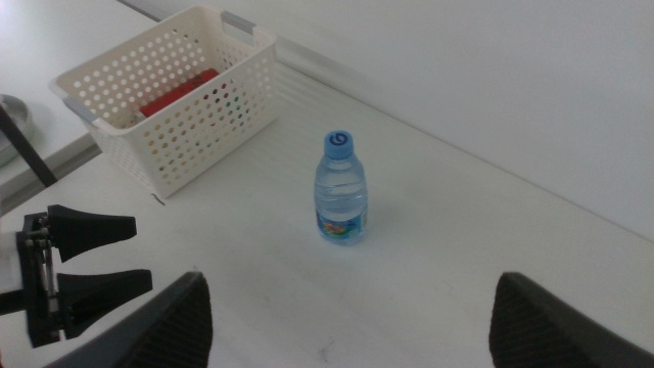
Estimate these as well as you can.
the bottle at (339, 185) along-axis distance ahead of gripper (mm) = 372
